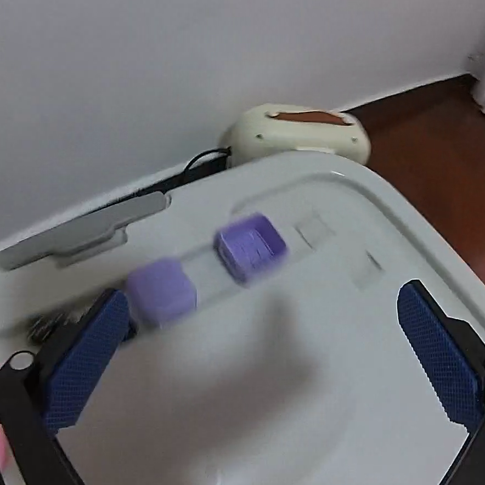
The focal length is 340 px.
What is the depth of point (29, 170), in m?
0.38
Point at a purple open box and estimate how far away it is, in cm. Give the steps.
Position in the image: (252, 249)
Opposite edges: (222, 264), (276, 230)
Size in the image = √((276 - 222)² + (264 - 230)²) = 64 px
Actual size ≈ 3.6 cm
Distance from the camera = focal length × actual size / size in the image = 340 × 3.6 / 64 = 19.1 cm
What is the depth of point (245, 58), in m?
0.51
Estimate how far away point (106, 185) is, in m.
0.50
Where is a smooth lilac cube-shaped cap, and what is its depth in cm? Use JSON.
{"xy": [162, 293], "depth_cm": 15.9}
